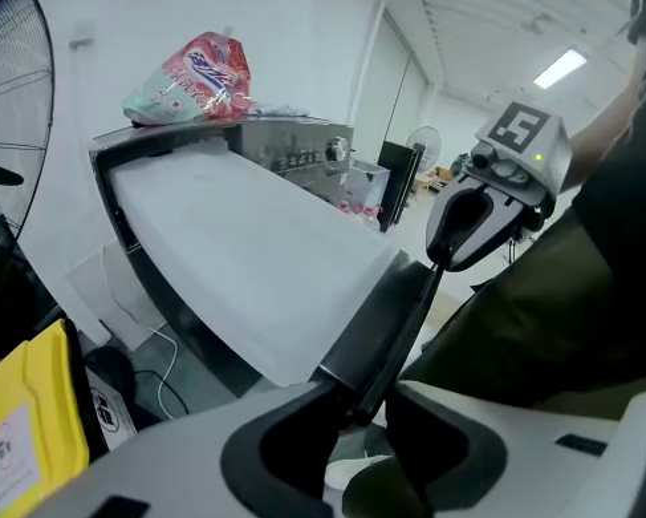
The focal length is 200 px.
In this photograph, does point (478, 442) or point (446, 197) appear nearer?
point (478, 442)

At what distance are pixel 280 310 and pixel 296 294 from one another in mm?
17

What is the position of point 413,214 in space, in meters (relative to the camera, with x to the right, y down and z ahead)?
(1.577, -0.825, 3.316)

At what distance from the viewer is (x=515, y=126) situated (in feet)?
0.416

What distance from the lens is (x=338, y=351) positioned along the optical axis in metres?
0.121

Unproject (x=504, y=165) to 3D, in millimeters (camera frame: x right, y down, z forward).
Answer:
(180, -104, 148)

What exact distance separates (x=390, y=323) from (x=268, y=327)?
88mm

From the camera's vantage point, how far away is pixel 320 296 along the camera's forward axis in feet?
0.487

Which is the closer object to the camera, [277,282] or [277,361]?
[277,361]

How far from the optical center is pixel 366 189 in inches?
64.84

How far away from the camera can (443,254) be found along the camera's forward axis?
0.624ft

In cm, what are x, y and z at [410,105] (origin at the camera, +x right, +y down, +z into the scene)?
(167.8, -327.0, 344.8)

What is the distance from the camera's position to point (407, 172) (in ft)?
6.855

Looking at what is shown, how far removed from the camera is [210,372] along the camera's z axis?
2.423ft

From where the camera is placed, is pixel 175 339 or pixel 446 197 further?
pixel 175 339

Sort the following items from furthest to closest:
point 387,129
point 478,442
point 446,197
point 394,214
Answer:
point 387,129 > point 394,214 > point 446,197 > point 478,442

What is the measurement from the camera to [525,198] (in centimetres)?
13.3

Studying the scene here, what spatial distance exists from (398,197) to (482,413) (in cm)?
248.4

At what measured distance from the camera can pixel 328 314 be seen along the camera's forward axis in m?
0.140

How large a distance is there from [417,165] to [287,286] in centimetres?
266.7

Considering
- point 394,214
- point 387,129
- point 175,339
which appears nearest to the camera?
point 175,339

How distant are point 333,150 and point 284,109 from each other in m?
0.192

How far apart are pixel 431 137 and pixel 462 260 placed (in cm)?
389.1
